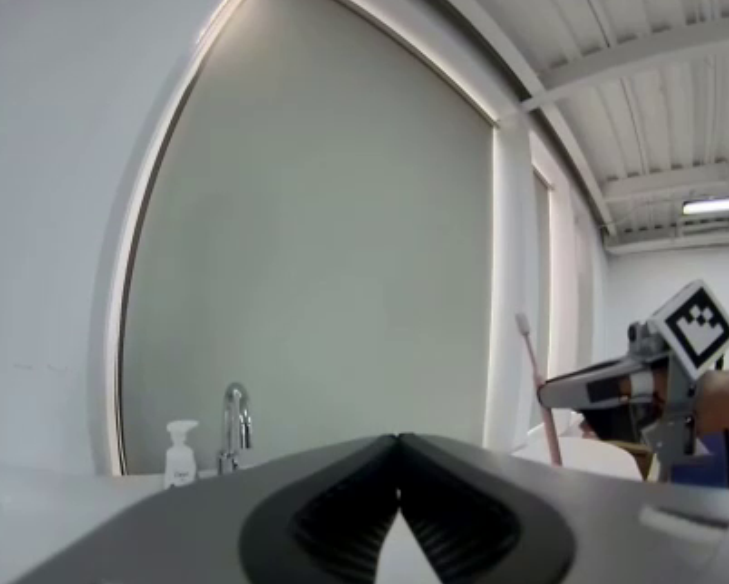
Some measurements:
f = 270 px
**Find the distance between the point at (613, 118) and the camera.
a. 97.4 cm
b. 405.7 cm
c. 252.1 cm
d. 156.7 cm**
d.

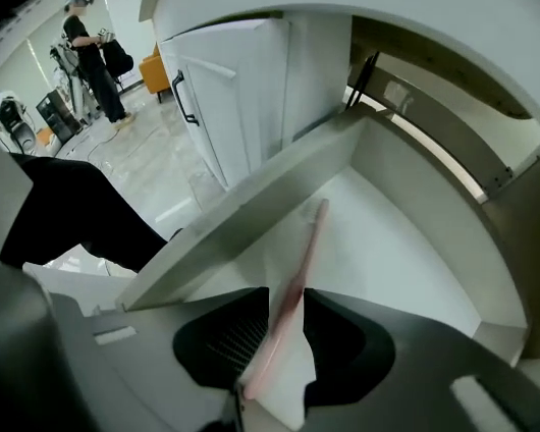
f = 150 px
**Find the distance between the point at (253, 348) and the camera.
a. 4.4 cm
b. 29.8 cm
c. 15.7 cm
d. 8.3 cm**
d.

